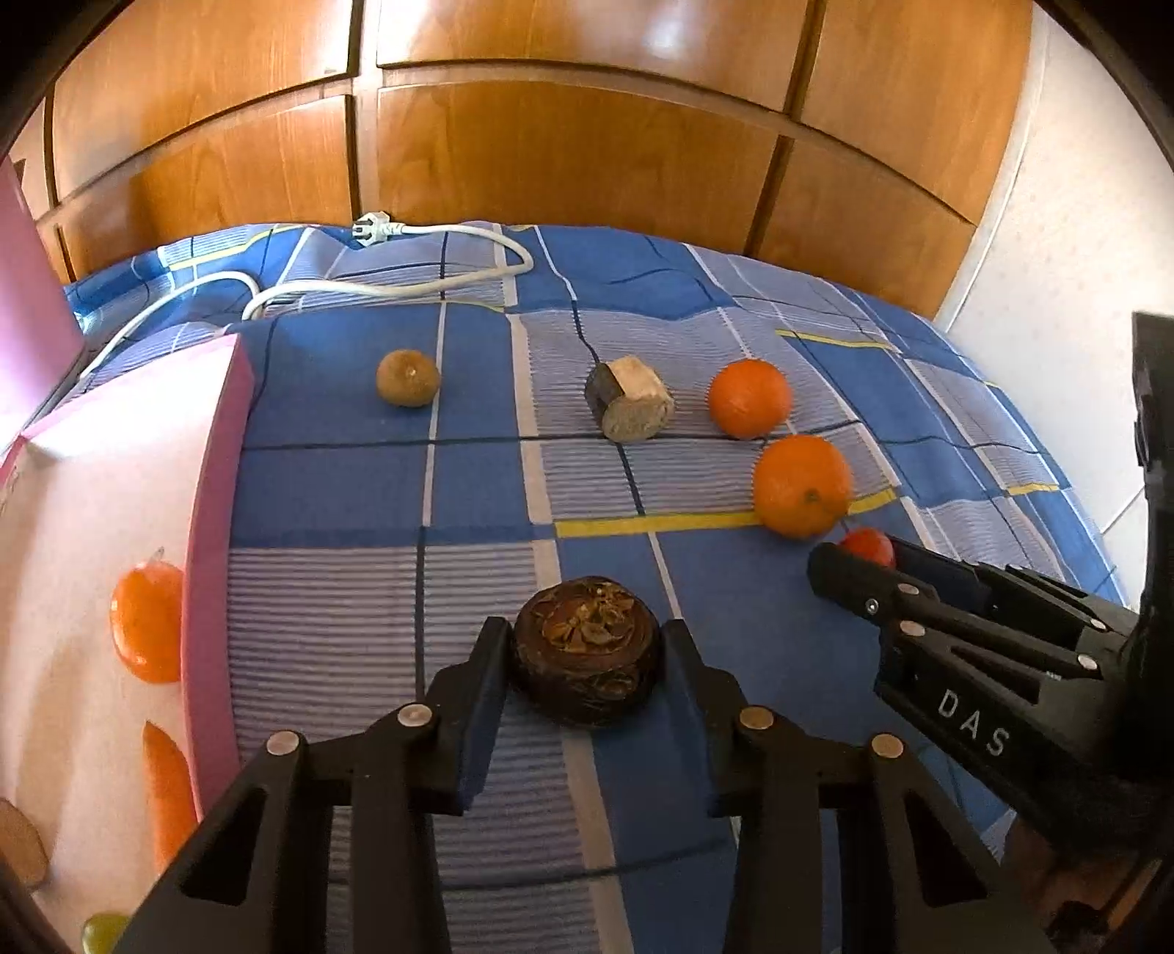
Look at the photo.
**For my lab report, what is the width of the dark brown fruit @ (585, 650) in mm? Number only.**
38

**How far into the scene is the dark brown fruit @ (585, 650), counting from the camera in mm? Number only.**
104

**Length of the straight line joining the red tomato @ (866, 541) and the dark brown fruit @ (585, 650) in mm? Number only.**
114

